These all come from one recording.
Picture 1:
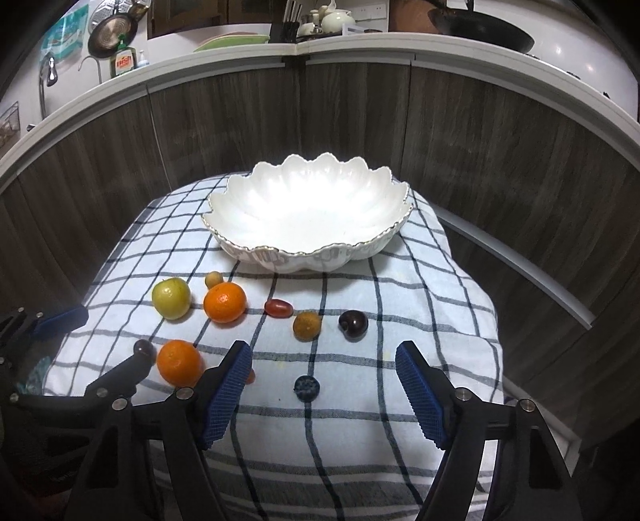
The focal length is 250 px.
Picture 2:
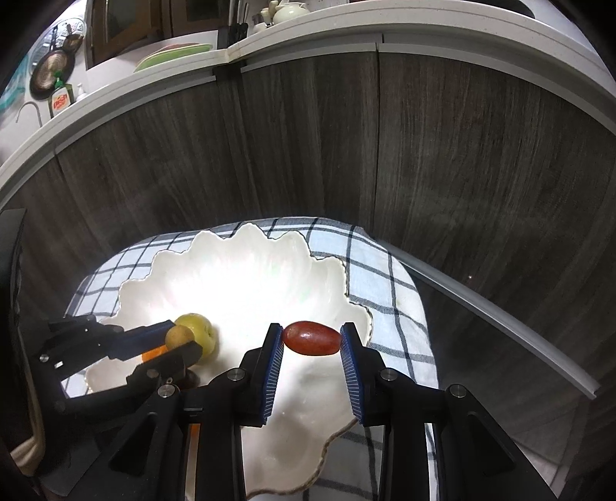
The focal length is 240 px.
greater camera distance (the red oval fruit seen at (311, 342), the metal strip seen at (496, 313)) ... The metal strip.
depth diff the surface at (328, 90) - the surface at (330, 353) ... 0.180 m.
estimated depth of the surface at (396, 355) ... 0.210 m.
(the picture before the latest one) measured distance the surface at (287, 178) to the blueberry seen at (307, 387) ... 0.357 m.
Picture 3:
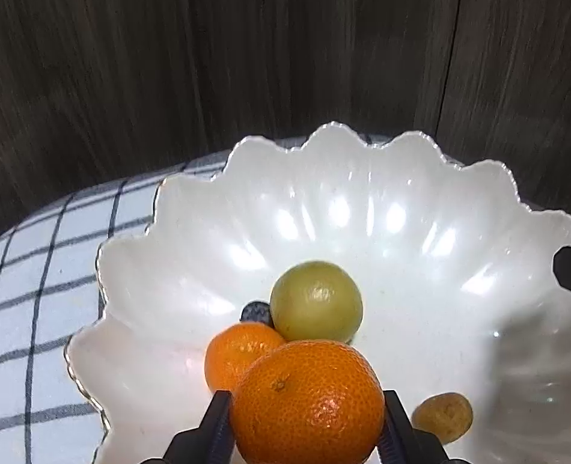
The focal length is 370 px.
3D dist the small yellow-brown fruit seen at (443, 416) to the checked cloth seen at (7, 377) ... 0.279 m.
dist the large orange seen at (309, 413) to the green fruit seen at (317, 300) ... 0.091 m.
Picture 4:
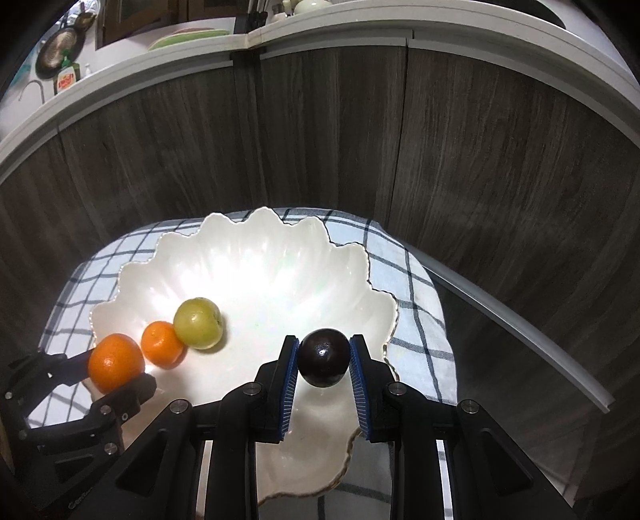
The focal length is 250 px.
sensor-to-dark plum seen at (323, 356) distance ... 0.104 m.
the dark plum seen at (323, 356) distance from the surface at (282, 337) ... 0.129 m.
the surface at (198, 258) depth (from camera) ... 0.261 m.
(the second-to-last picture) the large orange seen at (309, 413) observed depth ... 0.084 m.
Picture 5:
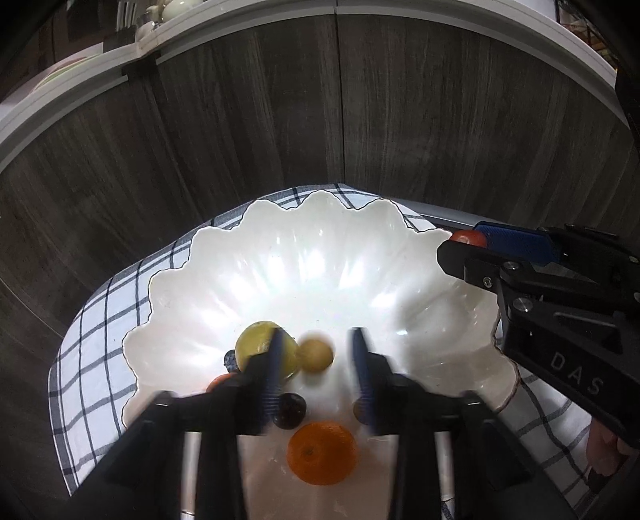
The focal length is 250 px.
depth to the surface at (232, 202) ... 0.523 m.
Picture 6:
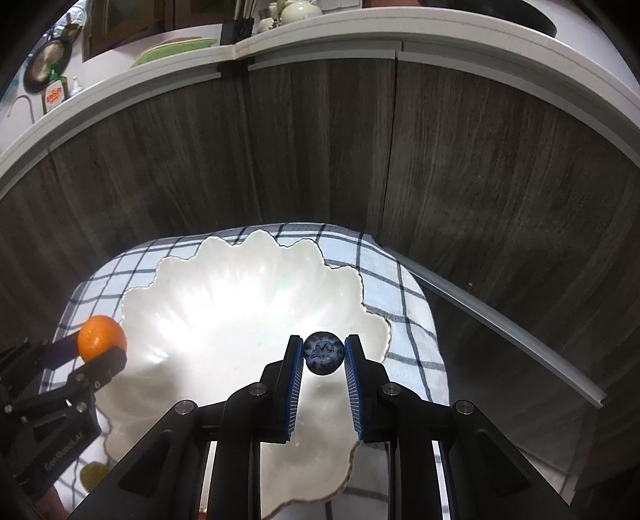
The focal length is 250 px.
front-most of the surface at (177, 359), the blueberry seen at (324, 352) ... The blueberry seen at (324, 352).
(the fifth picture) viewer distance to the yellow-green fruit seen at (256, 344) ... 0.159 m.
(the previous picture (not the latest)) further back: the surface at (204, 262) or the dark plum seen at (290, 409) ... The surface at (204, 262).
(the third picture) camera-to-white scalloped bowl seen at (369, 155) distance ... 0.263 m.
